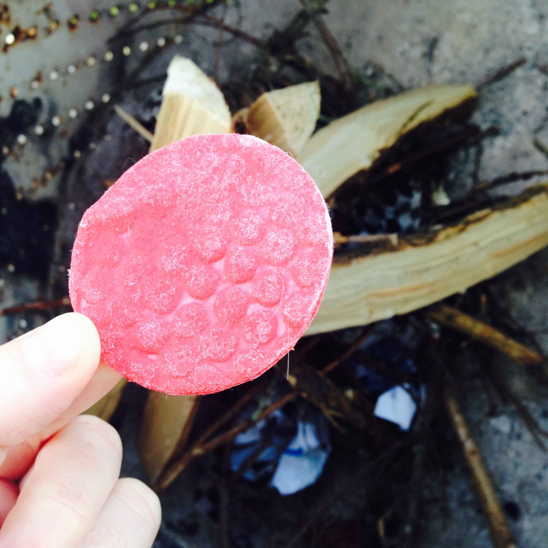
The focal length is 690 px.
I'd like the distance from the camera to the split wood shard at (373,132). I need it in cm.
39
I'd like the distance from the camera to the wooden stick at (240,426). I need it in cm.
41
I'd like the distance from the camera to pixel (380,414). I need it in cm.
43
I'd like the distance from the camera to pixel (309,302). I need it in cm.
27
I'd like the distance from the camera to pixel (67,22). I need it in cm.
40
